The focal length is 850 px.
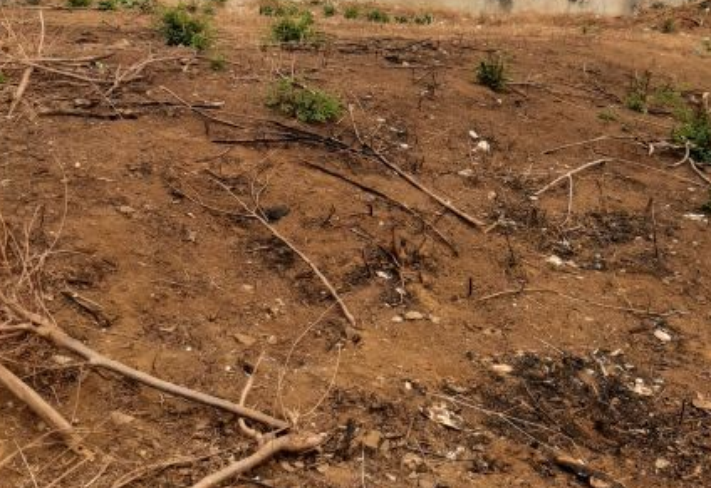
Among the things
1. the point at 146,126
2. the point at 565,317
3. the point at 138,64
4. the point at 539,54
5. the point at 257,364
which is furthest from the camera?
the point at 539,54

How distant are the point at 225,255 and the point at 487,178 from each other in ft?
7.67

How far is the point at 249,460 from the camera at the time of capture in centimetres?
300

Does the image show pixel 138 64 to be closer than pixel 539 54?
Yes

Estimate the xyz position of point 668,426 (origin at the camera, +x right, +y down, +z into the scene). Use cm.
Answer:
(133, 78, 359)

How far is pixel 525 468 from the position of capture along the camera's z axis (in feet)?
10.6

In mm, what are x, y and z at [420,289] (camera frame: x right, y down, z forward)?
(356, 247, 4679)

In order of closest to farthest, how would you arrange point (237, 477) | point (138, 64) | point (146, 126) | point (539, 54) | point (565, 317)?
1. point (237, 477)
2. point (565, 317)
3. point (146, 126)
4. point (138, 64)
5. point (539, 54)

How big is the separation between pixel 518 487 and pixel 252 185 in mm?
2845

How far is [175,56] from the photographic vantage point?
7.56 metres

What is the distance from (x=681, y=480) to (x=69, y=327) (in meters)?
2.58

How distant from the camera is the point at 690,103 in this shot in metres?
8.58

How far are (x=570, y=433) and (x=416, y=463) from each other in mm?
721

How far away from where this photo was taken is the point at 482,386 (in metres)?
3.80

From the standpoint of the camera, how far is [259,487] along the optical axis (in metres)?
2.97

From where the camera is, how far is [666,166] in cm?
670

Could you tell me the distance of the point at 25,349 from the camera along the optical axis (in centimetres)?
336

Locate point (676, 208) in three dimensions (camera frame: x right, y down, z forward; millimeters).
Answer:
(2333, -250, 5988)

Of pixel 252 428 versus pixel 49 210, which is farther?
pixel 49 210

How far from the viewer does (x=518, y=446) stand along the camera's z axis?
338 cm

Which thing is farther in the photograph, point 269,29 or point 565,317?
point 269,29

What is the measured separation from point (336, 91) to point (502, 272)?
9.04 feet

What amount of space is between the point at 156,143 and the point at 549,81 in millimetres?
4521
